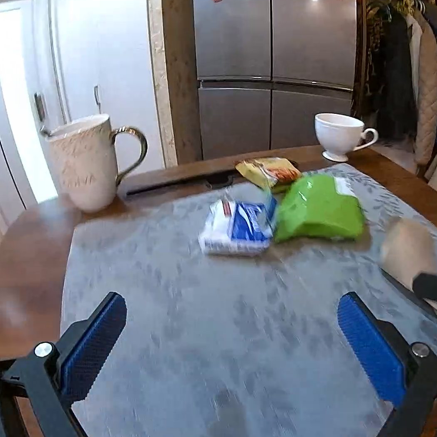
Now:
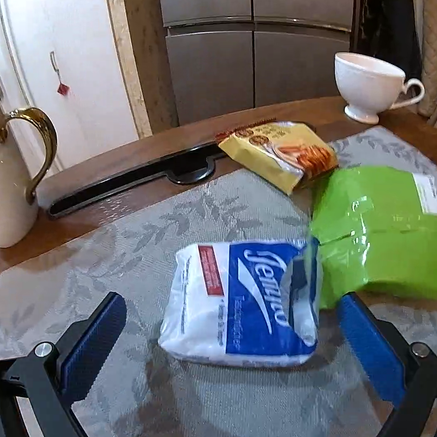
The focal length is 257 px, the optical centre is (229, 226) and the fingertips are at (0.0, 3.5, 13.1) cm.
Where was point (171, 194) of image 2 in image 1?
[205, 191]
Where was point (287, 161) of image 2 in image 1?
[270, 174]
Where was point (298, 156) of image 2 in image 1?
[276, 172]
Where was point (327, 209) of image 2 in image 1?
[288, 196]
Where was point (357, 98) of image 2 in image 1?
[328, 144]
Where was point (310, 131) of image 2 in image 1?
[288, 162]
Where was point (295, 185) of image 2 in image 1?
[272, 186]
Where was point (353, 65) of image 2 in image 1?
[324, 122]
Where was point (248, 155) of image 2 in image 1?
[250, 173]
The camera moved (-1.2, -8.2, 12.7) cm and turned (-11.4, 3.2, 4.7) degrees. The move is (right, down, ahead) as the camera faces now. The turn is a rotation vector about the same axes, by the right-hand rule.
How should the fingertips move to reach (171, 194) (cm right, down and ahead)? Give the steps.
In image 1: (205, 191)
Lens distortion: small
With the camera's turn undone = (205, 191) rotated by (11.4, -3.2, -4.7) degrees = (184, 139)
Disparity in y = 139 - 194 = -55 px
Pixels from centre = 139 - 226 = -87 px
Depth = (focal length * move down - pixels from centre * move ahead) / disparity = (257 * (-8.2) - (-87) * 12.7) / (-55) = (-2107.4 - (-1104.9)) / (-55) = -1002.5 / (-55) = 18.2 cm
Right of the camera = (x - centre x) * depth / focal length = (171 - 229) * 18.2 / 257 = -4.1 cm
Down from the camera = (y - centre y) * depth / focal length = (194 - 226) * 18.2 / 257 = -2.3 cm
From the fingertips = (right, down, depth) - fingertips = (-4.1, -2.3, 18.2) - (0.0, 3.5, 13.1) = (-4.1, -5.8, 5.1) cm
If I closed now, would that point be between the fingertips? no
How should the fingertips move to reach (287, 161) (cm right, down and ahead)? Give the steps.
In image 1: (270, 174)
Lens distortion: small
With the camera's turn undone = (270, 174) rotated by (11.4, -3.2, -4.7) degrees = (251, 116)
Disparity in y = 116 - 161 = -45 px
Pixels from centre = 116 - 226 = -110 px
Depth = (focal length * move down - pixels from centre * move ahead) / disparity = (257 * (-8.2) - (-110) * 12.7) / (-45) = (-2107.4 - (-1397)) / (-45) = -710.4 / (-45) = 15.8 cm
Right of the camera: about 3.7 cm
Down from the camera: about -4.2 cm
From the fingertips = (right, down, depth) - fingertips = (3.7, -4.2, 15.8) - (0.0, 3.5, 13.1) = (3.7, -7.7, 2.7) cm
If I closed now, would that point be between the fingertips? no
